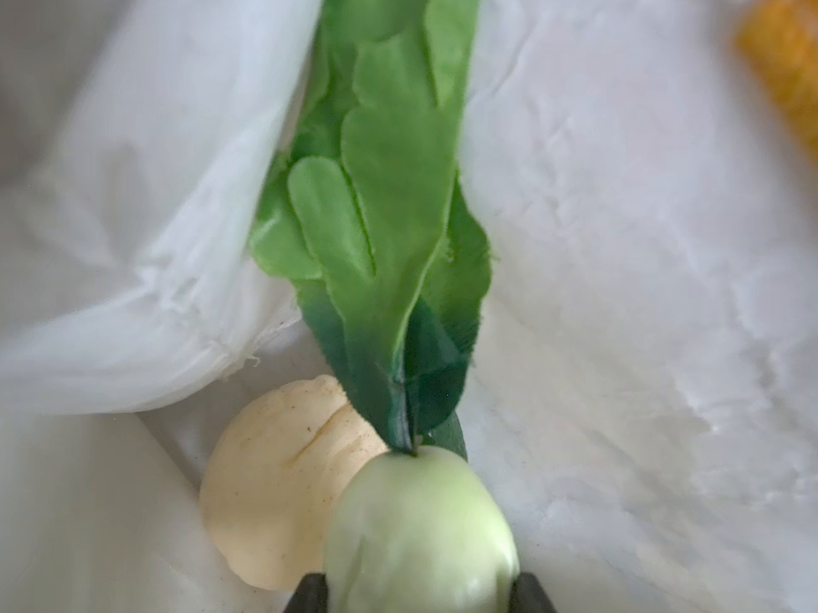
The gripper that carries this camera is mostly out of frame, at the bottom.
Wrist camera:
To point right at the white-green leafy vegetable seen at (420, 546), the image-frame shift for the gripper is up.
